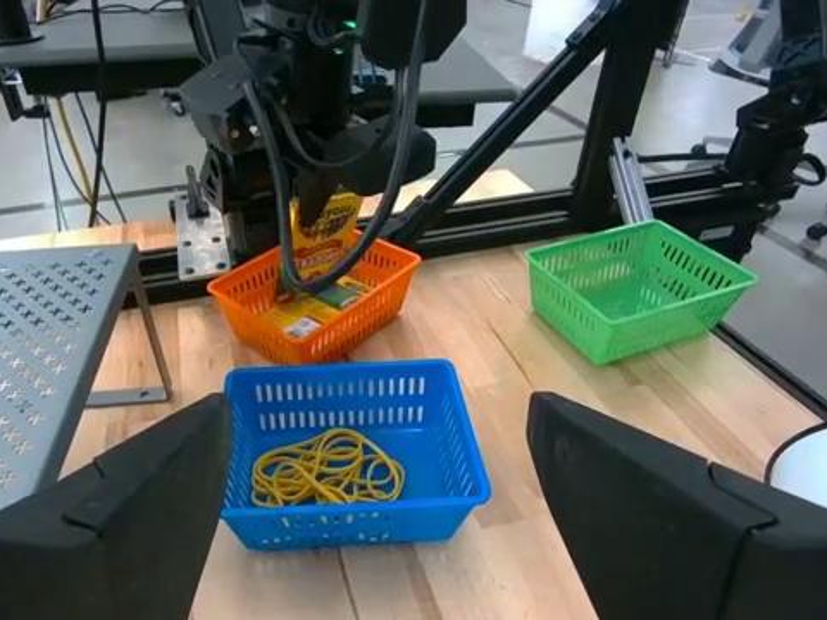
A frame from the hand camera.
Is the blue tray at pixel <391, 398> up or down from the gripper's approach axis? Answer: For pointing at the blue tray at pixel <391, 398>, the required vertical shift in the gripper's own frame is down.
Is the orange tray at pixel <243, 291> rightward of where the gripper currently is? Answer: no
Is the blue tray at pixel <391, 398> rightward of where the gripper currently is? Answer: yes
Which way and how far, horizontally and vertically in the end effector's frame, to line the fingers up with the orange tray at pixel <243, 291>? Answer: The gripper should go 8.9 cm left and 9.0 cm down.
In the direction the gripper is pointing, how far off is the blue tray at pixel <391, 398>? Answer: 24.8 cm more.
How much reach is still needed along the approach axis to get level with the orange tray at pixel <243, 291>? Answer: About 36.2 cm.
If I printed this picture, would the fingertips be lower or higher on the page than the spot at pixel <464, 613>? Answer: The fingertips are higher in the picture.
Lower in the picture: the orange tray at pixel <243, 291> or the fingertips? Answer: The fingertips are lower in the picture.
